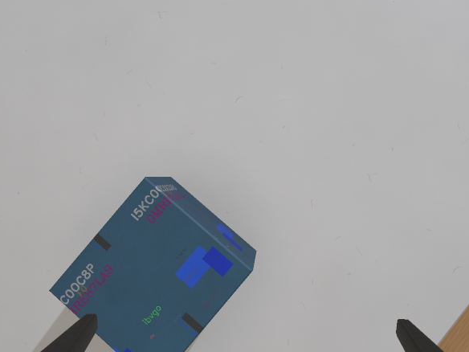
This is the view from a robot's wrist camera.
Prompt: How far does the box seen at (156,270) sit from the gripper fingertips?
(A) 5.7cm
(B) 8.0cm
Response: B

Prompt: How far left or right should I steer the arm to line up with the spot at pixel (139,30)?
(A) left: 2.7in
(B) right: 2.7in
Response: A

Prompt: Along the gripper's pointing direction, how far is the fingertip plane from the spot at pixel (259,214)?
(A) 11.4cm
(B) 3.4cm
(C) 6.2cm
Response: A

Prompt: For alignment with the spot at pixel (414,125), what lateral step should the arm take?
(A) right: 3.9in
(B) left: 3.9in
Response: A

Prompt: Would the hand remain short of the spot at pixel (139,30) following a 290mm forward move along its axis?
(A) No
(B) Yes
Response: A

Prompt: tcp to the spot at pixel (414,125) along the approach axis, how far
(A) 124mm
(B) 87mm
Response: A

